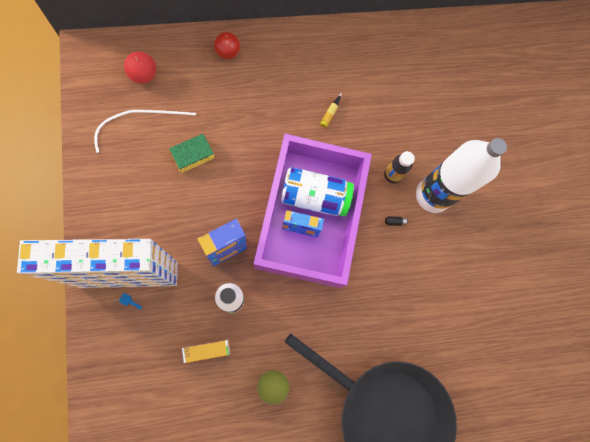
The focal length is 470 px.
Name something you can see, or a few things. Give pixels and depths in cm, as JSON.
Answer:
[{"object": "jar", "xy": [317, 192], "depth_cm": 102.0}, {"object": "bottle", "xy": [399, 167], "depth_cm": 104.5}, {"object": "box", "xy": [206, 351], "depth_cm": 94.4}, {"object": "plug", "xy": [395, 221], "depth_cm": 108.7}]

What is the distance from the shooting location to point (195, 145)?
1077mm

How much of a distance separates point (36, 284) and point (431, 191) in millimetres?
1470

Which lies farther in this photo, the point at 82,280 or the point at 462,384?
the point at 462,384

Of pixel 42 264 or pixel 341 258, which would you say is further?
pixel 341 258

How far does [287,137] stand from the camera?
1053 mm

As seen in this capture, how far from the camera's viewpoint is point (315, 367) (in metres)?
1.020

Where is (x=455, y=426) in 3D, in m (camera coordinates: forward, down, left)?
(0.973, 0.424, -0.330)

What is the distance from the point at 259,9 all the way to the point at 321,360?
2.766ft

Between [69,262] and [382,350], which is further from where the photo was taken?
[382,350]

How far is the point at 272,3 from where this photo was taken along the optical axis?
1.150 meters

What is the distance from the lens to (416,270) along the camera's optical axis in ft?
3.564

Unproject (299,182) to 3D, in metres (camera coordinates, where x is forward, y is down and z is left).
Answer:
(1.020, -0.083, -0.010)

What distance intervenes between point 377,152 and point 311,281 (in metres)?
0.354

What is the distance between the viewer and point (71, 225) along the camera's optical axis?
3.431 feet

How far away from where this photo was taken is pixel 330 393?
3.318 feet

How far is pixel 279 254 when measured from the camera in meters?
1.066

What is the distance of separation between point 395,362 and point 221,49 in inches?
31.90
